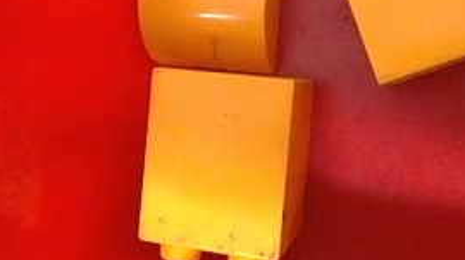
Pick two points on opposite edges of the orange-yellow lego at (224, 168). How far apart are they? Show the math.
True span ≈ 3.8 cm
Opposite edges: (217, 253), (233, 74)
Span in pixels = √((233 − 217)² + (253 − 74)²) = 180 px
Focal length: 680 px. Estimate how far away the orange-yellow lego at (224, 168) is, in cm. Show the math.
Distance from the camera = focal length × true span ÷ span in pixels = 680 × 3.8 ÷ 180 = 14.4 cm
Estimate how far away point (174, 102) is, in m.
0.146
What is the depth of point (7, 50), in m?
0.122
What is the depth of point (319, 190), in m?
0.169
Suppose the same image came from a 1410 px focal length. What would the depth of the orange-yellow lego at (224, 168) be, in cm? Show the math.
Distance from the camera = focal length × true span ÷ span in pixels = 1410 × 3.8 ÷ 180 = 29.8 cm
